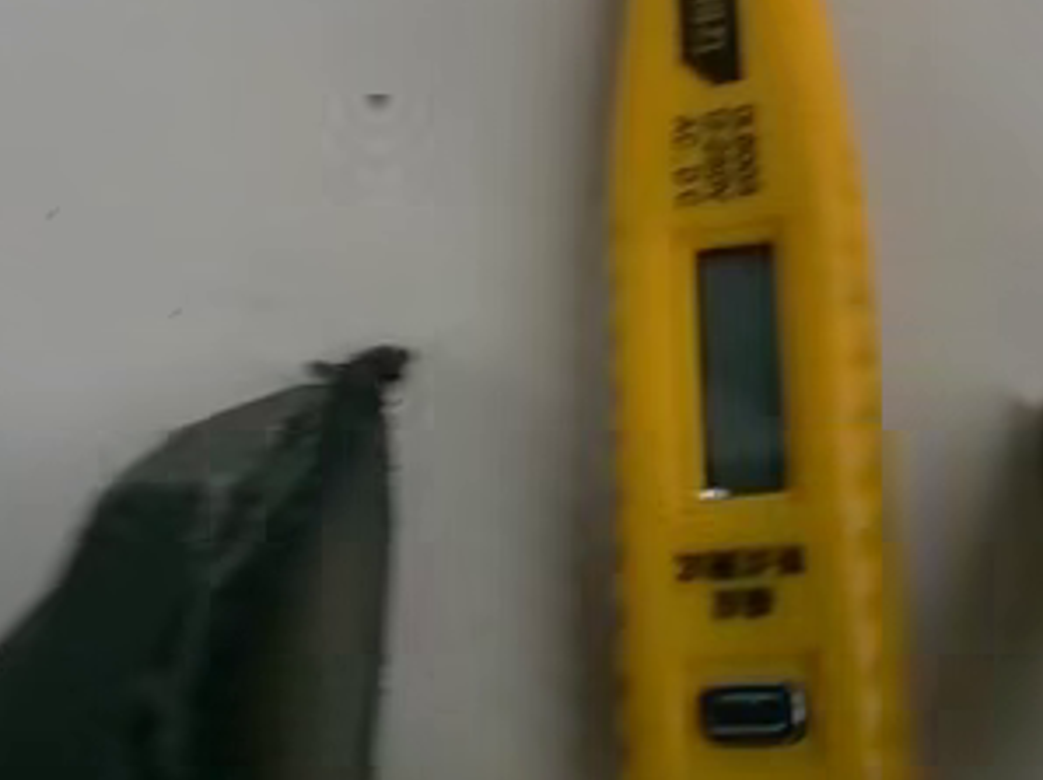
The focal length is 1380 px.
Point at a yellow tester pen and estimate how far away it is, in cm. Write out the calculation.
Location: (747, 410)
Endpoints: (615, 333), (874, 325)
Size in the image = √((874 - 615)² + (333 - 325)²) = 259 px
True size ≈ 1.7 cm
Depth = focal length · true size / size in the image = 1380 · 1.7 / 259 = 9.1 cm
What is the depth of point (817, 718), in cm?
8.2
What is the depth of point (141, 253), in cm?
9.8
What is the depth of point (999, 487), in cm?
9.2
